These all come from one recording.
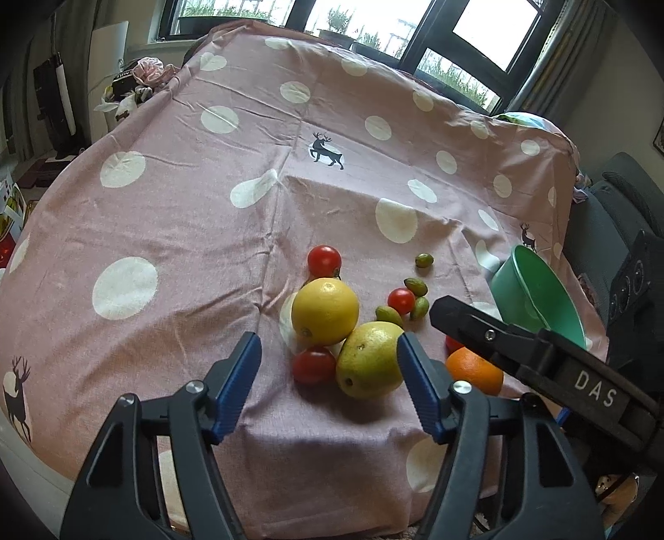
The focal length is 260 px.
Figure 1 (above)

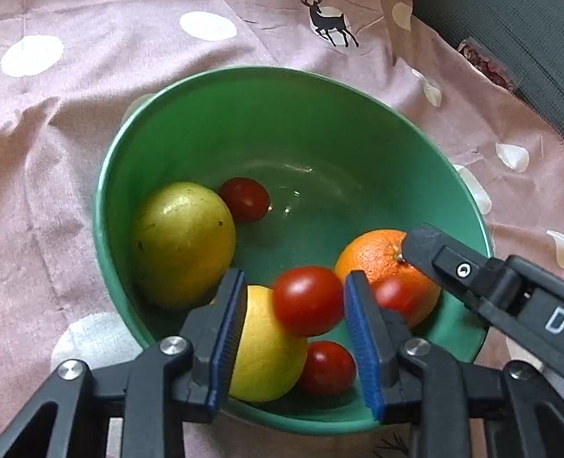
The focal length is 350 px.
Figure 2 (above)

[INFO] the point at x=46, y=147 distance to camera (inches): 6.8
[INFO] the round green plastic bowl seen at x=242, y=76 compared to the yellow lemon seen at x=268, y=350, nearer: yellow lemon
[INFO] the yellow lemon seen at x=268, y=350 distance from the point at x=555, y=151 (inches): 23.1
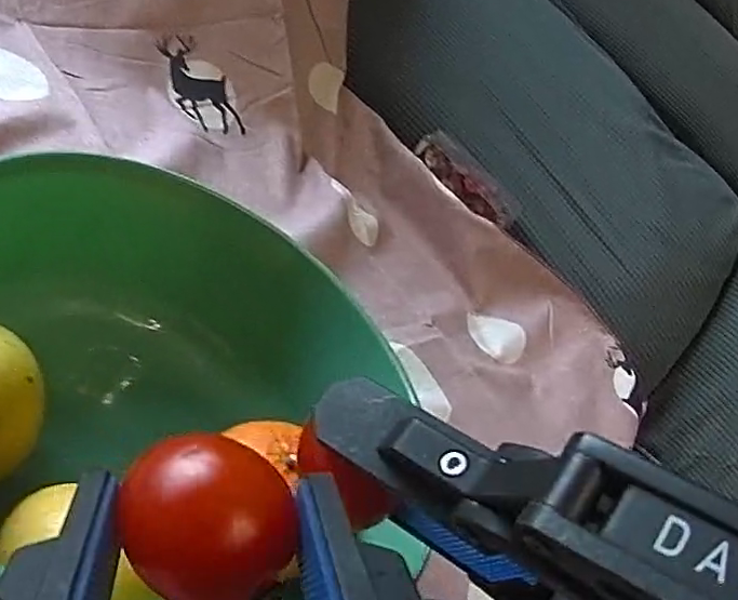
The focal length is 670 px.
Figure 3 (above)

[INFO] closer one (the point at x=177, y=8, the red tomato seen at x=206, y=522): red tomato seen at x=206, y=522
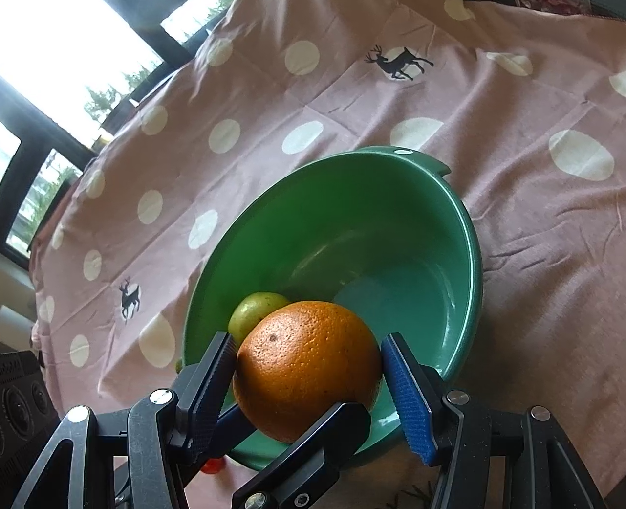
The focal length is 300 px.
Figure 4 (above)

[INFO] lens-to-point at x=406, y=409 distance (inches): 3.3
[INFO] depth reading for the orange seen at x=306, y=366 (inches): 3.9
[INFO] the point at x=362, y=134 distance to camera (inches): 12.7
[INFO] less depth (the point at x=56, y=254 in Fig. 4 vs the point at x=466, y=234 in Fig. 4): point at x=466, y=234 in Fig. 4
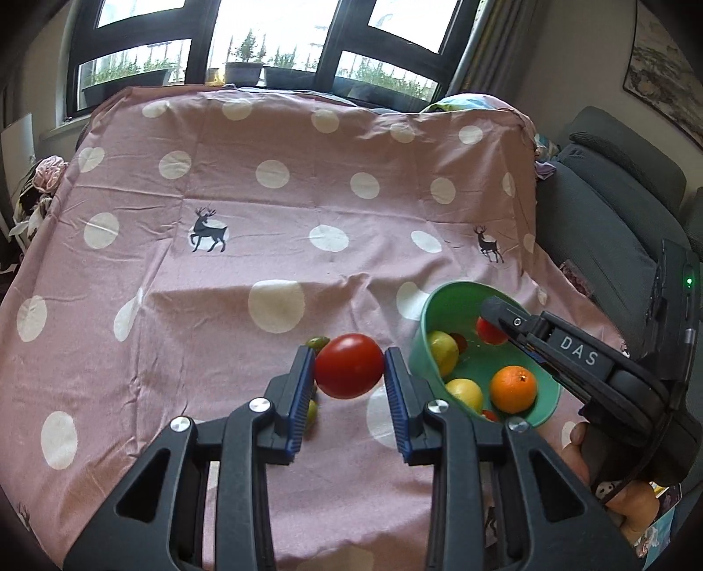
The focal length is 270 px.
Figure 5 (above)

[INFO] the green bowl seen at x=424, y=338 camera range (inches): 9.6
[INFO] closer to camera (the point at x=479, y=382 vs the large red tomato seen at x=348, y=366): large red tomato seen at x=348, y=366
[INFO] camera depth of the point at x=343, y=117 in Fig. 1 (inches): 18.5
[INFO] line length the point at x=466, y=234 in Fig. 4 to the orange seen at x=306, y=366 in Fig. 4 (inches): 3.4
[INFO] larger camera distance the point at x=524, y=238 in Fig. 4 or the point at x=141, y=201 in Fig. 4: point at x=141, y=201 in Fig. 4
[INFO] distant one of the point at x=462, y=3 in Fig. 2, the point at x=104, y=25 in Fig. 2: point at x=462, y=3 in Fig. 2
